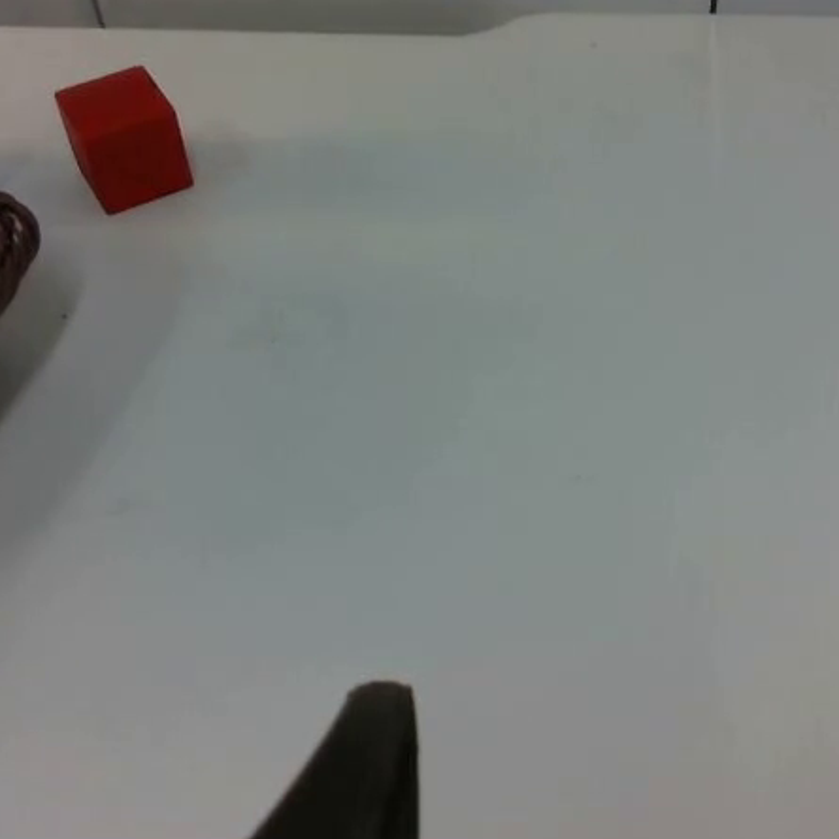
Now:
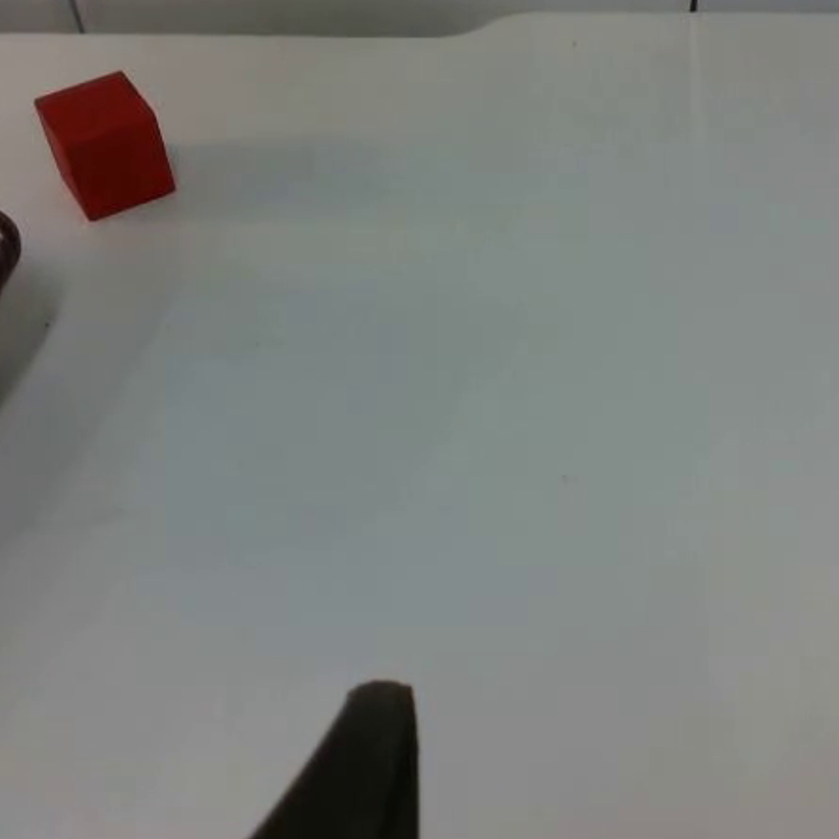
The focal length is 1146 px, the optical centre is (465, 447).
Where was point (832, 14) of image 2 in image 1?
out of view
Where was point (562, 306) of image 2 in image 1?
[578, 306]
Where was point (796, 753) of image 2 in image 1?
[807, 755]
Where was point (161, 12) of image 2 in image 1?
[181, 7]
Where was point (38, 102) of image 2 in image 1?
[59, 95]
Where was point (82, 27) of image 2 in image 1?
[102, 21]
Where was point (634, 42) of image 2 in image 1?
[653, 43]
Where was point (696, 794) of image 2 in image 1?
[706, 795]
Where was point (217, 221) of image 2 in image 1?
[235, 216]
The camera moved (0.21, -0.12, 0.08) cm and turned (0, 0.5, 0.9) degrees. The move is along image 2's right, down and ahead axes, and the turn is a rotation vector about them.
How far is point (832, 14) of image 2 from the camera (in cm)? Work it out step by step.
Match in image 1: out of view, so can't triangulate
Depth by eye ≈ 72.0 cm
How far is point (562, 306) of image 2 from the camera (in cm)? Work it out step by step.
Match in image 1: (578, 306)
Lens distortion: small
Without the rotation = (578, 306) rotated by (0, -0.5, -0.9) degrees = (566, 304)
Shift in x = 566 − 562 = 4 px, too small to triangulate
Depth by eye ≈ 55.7 cm
